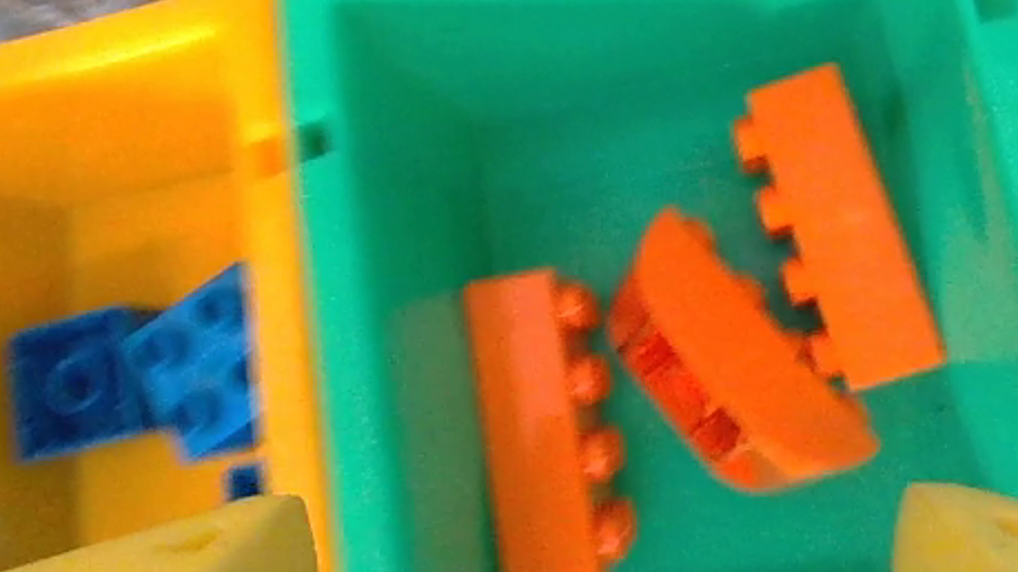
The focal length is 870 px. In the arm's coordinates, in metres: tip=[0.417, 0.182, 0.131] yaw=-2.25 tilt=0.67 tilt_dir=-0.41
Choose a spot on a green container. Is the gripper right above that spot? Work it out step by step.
Green container: at (520, 80)
Spot straight below the gripper: (692, 458)
Offset right in the picture ≈ -0.035 m
Offset up in the picture ≈ 0.083 m
Picture right, in the arm's axes = (cos(yaw), sin(yaw)) = (cos(-2.25), sin(-2.25)) = (-0.628, -0.778)
Picture up, in the arm's axes = (-sin(yaw), cos(yaw)) = (0.778, -0.628)
Move = offset right × picture right + offset up × picture up = -0.035 × (-0.628, -0.778) + 0.083 × (0.778, -0.628) = (0.087, -0.025) m
New position = tip + move = (0.417, 0.182) + (0.087, -0.025) = (0.504, 0.157) m
Distance to move = √(0.087² + (-0.025)²) = 0.091 m
Lined up (within 0.02 m)? 0.091 ≥ 0.02, so no
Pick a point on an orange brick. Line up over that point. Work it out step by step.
Orange brick: at (564, 530)
Spot straight below the gripper: (692, 458)
Offset right in the picture ≈ -0.024 m
Offset up in the picture ≈ -0.013 m
Picture right, in the arm's axes = (cos(yaw), sin(yaw)) = (cos(-2.25), sin(-2.25)) = (-0.628, -0.778)
Picture up, in the arm's axes = (-sin(yaw), cos(yaw)) = (0.778, -0.628)
Move = offset right × picture right + offset up × picture up = -0.024 × (-0.628, -0.778) + (-0.013) × (0.778, -0.628) = (0.005, 0.027) m
New position = tip + move = (0.417, 0.182) + (0.005, 0.027) = (0.422, 0.209) m
Distance to move = √(0.005² + 0.027²) = 0.027 m
Already lined up (within 0.02 m)? 0.027 ≥ 0.02, so no
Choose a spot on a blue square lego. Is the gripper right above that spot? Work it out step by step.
Blue square lego: at (76, 397)
Spot straight below the gripper: (692, 458)
Offset right in the picture ≈ -0.149 m
Offset up in the picture ≈ 0.014 m
Picture right, in the arm's axes = (cos(yaw), sin(yaw)) = (cos(-2.25), sin(-2.25)) = (-0.628, -0.778)
Picture up, in the arm's axes = (-sin(yaw), cos(yaw)) = (0.778, -0.628)
Move = offset right × picture right + offset up × picture up = -0.149 × (-0.628, -0.778) + 0.014 × (0.778, -0.628) = (0.104, 0.107) m
New position = tip + move = (0.417, 0.182) + (0.104, 0.107) = (0.521, 0.289) m
Distance to move = √(0.104² + 0.107²) = 0.149 m
Lined up (within 0.02 m)? 0.149 ≥ 0.02, so no
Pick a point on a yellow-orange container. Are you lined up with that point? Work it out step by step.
Yellow-orange container: at (92, 165)
Spot straight below the gripper: (692, 458)
Offset right in the picture ≈ -0.141 m
Offset up in the picture ≈ 0.069 m
Picture right, in the arm's axes = (cos(yaw), sin(yaw)) = (cos(-2.25), sin(-2.25)) = (-0.628, -0.778)
Picture up, in the arm's axes = (-sin(yaw), cos(yaw)) = (0.778, -0.628)
Move = offset right × picture right + offset up × picture up = -0.141 × (-0.628, -0.778) + 0.069 × (0.778, -0.628) = (0.142, 0.066) m
New position = tip + move = (0.417, 0.182) + (0.142, 0.066) = (0.559, 0.248) m
Distance to move = √(0.142² + 0.066²) = 0.157 m
Lined up (within 0.02 m)? 0.157 ≥ 0.02, so no
